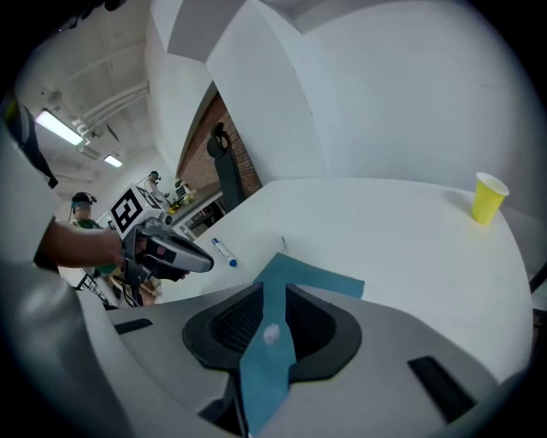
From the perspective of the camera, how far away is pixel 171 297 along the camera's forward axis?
23.3cm

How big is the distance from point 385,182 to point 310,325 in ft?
1.24

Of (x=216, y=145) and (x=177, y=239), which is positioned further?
(x=216, y=145)

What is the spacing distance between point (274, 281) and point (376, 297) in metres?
0.14

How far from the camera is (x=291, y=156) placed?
0.47 metres

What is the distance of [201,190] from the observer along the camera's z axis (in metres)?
1.63

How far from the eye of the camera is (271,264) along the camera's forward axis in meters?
0.21

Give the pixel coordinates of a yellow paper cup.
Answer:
(487, 198)

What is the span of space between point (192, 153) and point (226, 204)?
1.34 metres

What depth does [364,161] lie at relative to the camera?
43.6cm

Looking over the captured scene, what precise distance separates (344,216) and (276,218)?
16.5 cm

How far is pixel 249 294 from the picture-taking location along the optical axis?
0.296ft

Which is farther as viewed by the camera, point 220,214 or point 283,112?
point 220,214

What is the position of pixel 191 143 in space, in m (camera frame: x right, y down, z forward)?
(-1.106, -1.014, 1.403)

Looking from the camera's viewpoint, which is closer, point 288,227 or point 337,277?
point 337,277

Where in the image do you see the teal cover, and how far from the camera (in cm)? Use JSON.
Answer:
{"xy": [321, 278], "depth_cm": 15.7}

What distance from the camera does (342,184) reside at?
0.35m

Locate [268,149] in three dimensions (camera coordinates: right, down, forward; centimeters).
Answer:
(-2.4, -29.9, 51.1)

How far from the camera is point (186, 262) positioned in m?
0.17
